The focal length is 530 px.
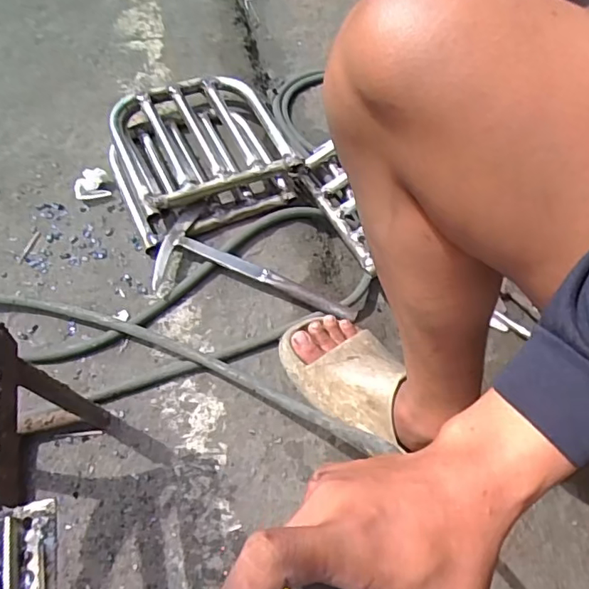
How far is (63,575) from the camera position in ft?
1.833

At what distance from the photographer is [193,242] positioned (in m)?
0.739

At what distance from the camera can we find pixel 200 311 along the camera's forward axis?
2.382 ft

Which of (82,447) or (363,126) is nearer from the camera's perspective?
(363,126)

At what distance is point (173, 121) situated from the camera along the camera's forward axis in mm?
885

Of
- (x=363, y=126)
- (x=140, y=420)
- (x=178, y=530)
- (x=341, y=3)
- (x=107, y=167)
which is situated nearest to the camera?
(x=363, y=126)

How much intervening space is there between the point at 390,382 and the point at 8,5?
1034 millimetres

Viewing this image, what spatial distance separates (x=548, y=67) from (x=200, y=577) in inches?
22.01

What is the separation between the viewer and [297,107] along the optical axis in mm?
1032

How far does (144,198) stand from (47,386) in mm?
304

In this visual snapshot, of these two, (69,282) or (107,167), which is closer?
(69,282)

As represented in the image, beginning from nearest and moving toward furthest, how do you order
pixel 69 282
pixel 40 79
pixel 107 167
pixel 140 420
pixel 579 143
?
pixel 579 143 → pixel 140 420 → pixel 69 282 → pixel 107 167 → pixel 40 79

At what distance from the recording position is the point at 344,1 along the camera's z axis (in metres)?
1.267

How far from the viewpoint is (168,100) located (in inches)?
34.69

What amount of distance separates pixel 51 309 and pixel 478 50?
60.7 cm

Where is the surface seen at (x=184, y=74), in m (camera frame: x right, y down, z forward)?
(-0.205, -0.410, 0.987)

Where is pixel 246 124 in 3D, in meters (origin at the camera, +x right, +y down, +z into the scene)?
(-0.083, -0.293, 0.915)

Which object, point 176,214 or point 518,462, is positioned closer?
point 518,462

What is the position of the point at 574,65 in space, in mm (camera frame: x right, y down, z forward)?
(151, -124, 286)

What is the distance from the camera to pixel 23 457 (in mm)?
610

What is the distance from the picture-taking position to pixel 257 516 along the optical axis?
1.974ft

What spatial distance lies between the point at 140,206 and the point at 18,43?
1.718 feet
